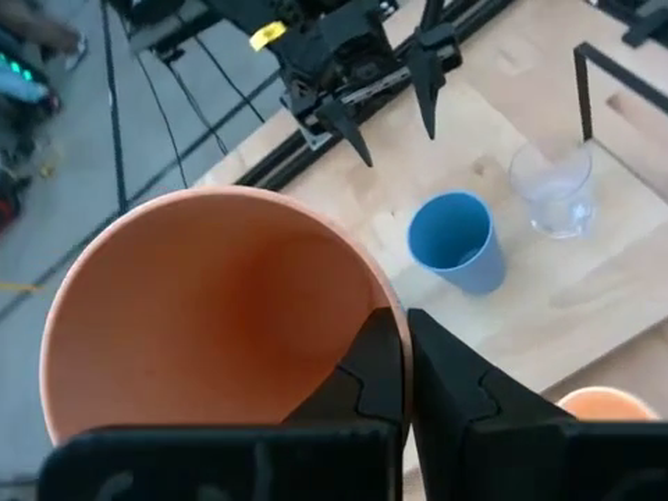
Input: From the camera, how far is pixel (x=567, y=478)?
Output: Approximately 1.4 inches.
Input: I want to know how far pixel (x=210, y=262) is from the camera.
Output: Approximately 5.3 inches.
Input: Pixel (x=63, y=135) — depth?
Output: Approximately 158.7 inches.
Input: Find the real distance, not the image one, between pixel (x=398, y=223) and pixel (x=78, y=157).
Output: Approximately 147.3 inches.
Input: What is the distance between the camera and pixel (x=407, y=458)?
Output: Approximately 18.3 inches.
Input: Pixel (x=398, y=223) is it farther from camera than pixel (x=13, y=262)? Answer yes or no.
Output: No.
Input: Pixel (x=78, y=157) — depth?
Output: Approximately 143.8 inches.
